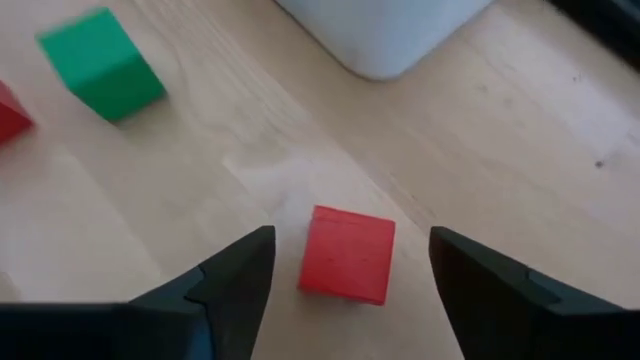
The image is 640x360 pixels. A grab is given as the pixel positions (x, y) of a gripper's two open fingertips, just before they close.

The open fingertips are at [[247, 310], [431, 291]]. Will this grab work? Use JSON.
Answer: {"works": true}

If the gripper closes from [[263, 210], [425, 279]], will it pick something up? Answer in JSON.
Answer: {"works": true}

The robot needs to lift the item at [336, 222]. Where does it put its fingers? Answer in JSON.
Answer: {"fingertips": [[277, 244], [403, 271]]}

